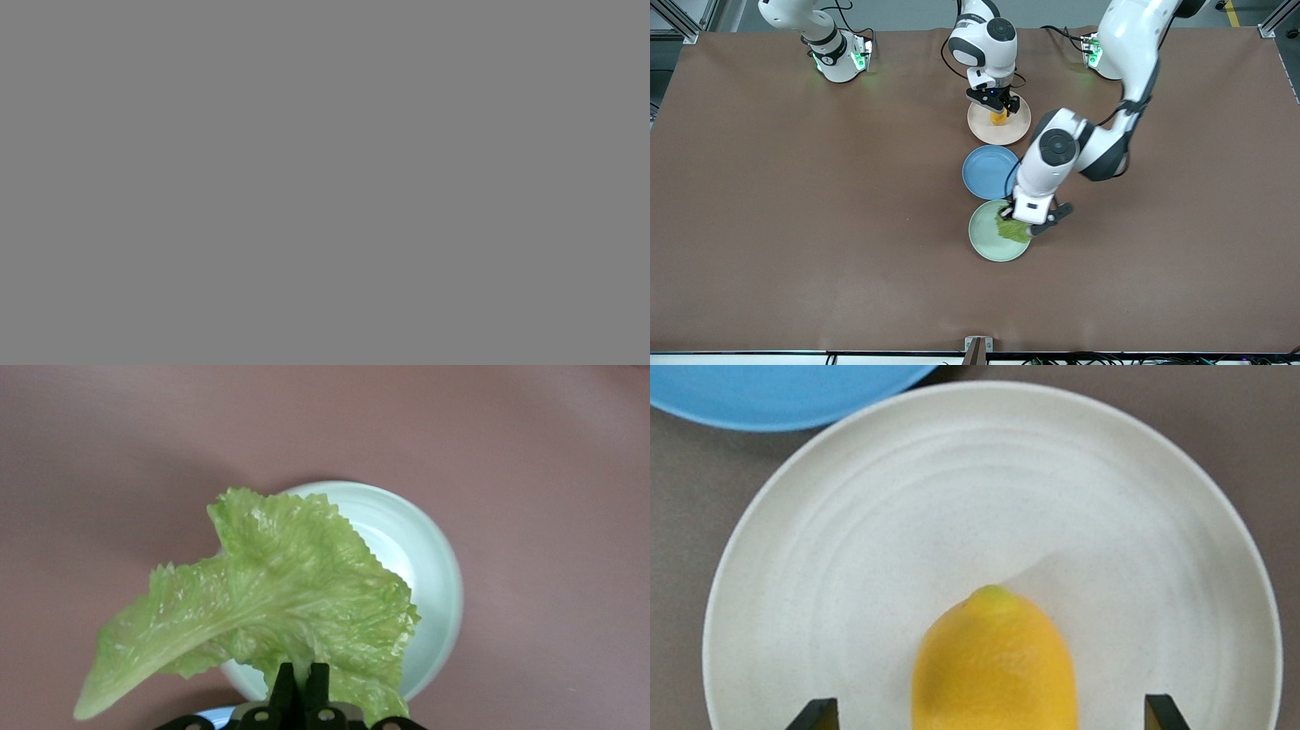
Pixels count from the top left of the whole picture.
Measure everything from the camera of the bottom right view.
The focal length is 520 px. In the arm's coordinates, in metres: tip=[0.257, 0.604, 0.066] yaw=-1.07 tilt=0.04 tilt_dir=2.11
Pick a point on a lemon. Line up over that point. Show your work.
Lemon: pixel (995, 710)
Where the gripper would land: (995, 690)
Offset right in the image ≈ 0.001 m
Offset up in the image ≈ -0.007 m
Image right, in the arm's axes = (cos(yaw), sin(yaw)) = (cos(-1.07), sin(-1.07)) = (0.480, -0.877)
Image up, in the arm's axes = (-sin(yaw), cos(yaw)) = (0.877, 0.480)
Move = offset right × image right + offset up × image up = 0.001 × (0.480, -0.877) + (-0.007) × (0.877, 0.480) = (-0.006, -0.004) m
Goal = tip + move = (0.257, 0.604) + (-0.006, -0.004) = (0.251, 0.600) m
Length of the move = √((-0.006)² + (-0.004)²) = 0.007 m
Lined up before moving (within 0.02 m)? 0.007 < 0.02, so yes
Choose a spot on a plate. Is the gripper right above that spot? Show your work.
Plate: pixel (863, 557)
Where the gripper would land: (995, 690)
Offset right in the image ≈ -0.059 m
Offset up in the image ≈ 0.037 m
Image right, in the arm's axes = (cos(yaw), sin(yaw)) = (cos(-1.07), sin(-1.07)) = (0.480, -0.877)
Image up, in the arm's axes = (-sin(yaw), cos(yaw)) = (0.877, 0.480)
Move = offset right × image right + offset up × image up = -0.059 × (0.480, -0.877) + 0.037 × (0.877, 0.480) = (0.004, 0.070) m
Goal = tip + move = (0.257, 0.604) + (0.004, 0.070) = (0.261, 0.674) m
Length of the move = √(0.004² + 0.070²) = 0.070 m
Lined up (within 0.02 m)? 0.070 ≥ 0.02, so no
